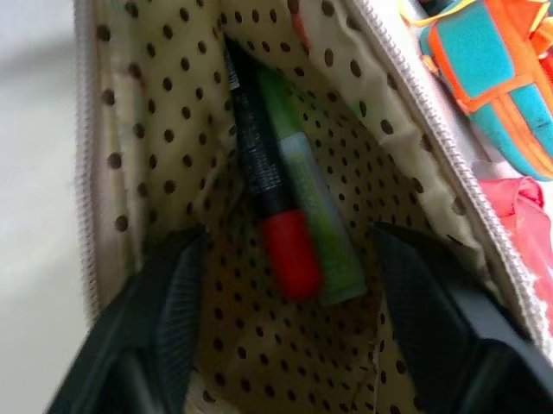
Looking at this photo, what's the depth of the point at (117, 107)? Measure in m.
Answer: 0.075
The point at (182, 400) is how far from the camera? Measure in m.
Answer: 0.070
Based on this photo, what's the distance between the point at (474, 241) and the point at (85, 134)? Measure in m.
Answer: 0.083
